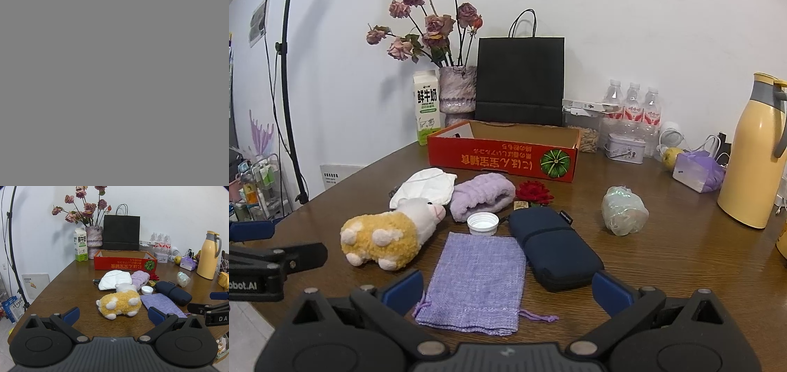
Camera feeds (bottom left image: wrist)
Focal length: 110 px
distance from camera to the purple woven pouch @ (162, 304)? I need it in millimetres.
About 284 millimetres.

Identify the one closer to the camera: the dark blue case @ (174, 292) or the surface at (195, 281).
The dark blue case @ (174, 292).

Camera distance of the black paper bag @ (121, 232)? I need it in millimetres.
About 679 millimetres.

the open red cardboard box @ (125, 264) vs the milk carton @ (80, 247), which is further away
The milk carton.

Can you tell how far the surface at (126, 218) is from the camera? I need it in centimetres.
About 63.7 centimetres.

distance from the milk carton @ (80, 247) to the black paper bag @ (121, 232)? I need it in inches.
About 11.7 inches.

